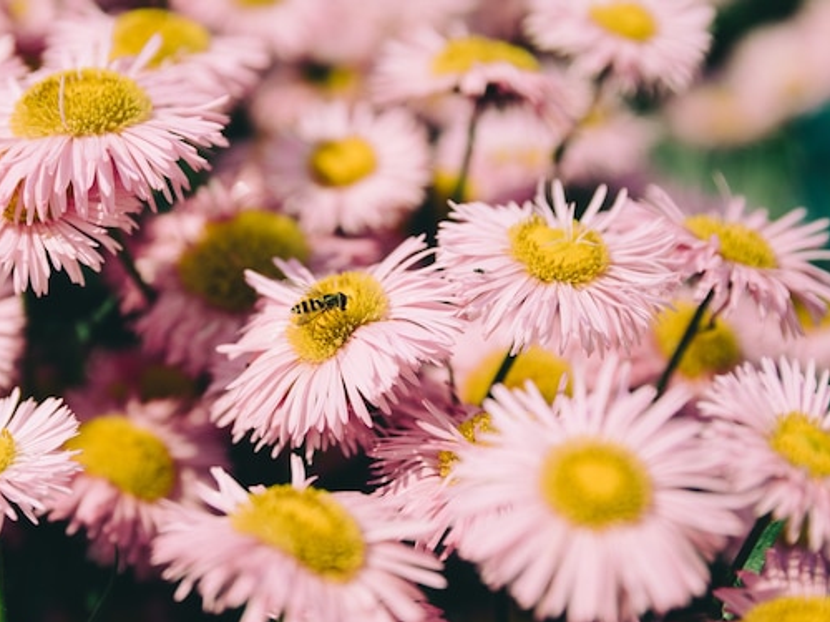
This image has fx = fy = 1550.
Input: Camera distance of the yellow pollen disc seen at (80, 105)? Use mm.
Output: 186
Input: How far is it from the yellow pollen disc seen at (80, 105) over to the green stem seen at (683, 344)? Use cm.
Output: 7.8
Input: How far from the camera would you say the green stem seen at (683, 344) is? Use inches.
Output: 7.4
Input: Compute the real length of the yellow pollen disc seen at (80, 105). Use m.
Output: 0.017
